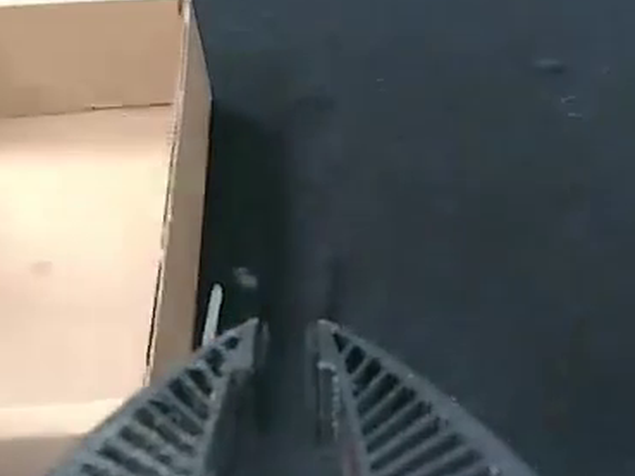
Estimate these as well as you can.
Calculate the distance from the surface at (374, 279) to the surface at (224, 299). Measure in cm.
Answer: approx 5 centimeters
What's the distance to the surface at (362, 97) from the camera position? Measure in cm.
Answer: Close to 32 centimeters.
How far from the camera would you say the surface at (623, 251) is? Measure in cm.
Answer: 27 centimeters from the camera.
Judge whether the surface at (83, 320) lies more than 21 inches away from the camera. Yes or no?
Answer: no
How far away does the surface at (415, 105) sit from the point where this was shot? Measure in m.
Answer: 0.31 meters.
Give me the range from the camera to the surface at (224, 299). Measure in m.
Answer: Depth: 0.27 meters.
